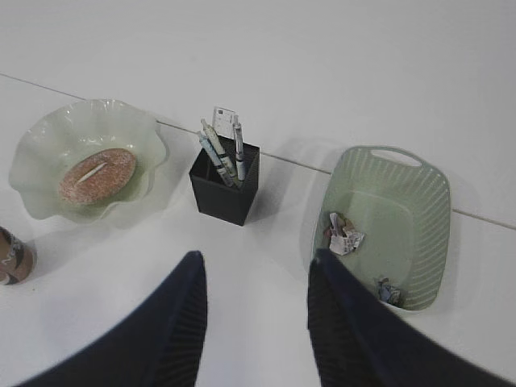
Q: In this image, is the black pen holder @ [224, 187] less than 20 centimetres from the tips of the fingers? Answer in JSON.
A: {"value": false}
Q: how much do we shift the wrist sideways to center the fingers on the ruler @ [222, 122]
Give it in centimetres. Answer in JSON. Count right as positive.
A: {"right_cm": -3.6}
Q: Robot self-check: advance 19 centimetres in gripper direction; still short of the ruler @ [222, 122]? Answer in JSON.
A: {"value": true}
